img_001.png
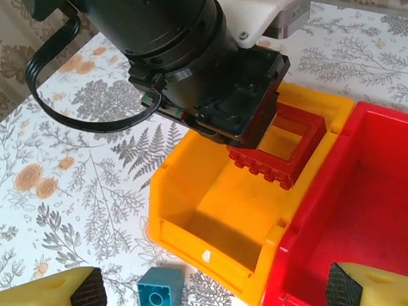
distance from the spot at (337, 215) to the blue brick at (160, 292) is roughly 171 mm
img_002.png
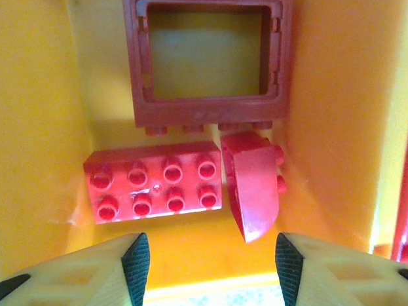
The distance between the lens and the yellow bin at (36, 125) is 88 mm.
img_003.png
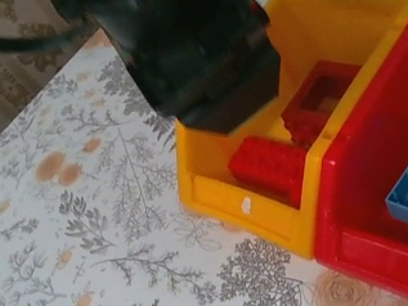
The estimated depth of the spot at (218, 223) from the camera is 388 mm.
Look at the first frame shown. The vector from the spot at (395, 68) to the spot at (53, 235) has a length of 433 mm.
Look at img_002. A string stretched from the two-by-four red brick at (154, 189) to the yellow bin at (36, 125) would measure 56 mm.
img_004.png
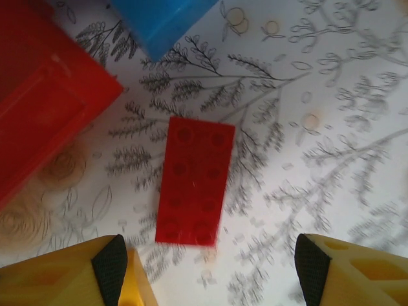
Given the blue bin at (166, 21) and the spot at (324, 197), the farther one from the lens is the spot at (324, 197).
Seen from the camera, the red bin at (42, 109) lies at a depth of 93 mm.
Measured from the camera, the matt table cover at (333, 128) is 143 mm away.
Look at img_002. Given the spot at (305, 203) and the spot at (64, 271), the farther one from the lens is the spot at (305, 203).
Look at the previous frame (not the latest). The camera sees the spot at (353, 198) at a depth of 290 mm.
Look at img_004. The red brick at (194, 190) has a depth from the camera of 121 mm.
